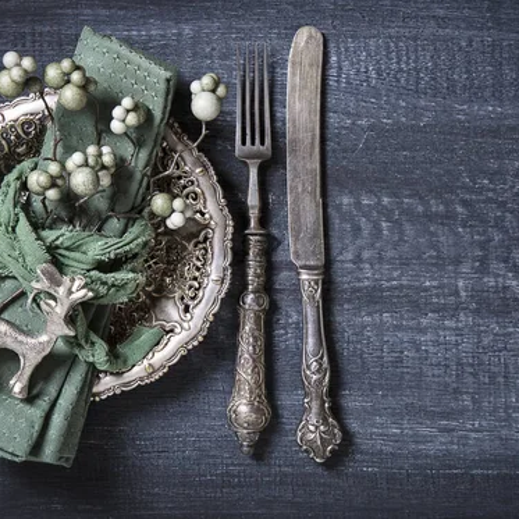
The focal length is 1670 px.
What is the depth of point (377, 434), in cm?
89.6
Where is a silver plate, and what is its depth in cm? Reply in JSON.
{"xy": [167, 260], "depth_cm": 88.0}
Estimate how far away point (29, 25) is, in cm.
89.2
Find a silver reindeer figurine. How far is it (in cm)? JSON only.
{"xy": [28, 341], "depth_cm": 84.2}
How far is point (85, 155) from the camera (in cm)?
83.6
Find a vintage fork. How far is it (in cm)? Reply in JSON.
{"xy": [255, 256], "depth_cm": 87.8}
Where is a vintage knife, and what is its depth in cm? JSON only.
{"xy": [309, 235], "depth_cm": 88.1}
